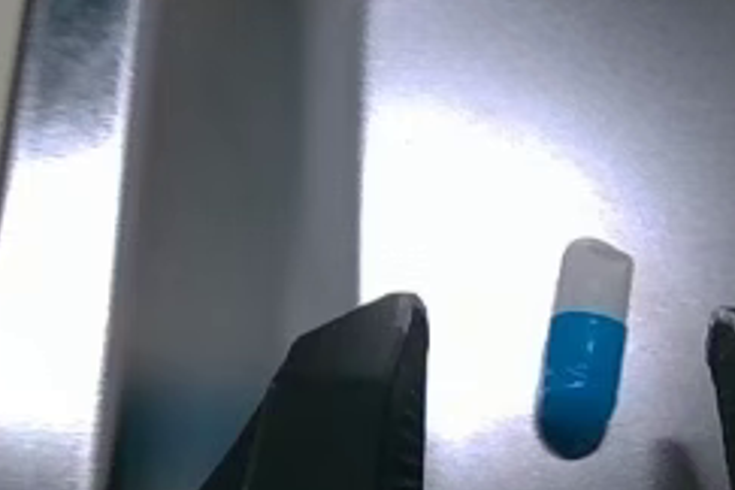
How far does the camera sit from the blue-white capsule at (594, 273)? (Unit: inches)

~5.0 in.

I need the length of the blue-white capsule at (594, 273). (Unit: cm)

~2.4 cm.

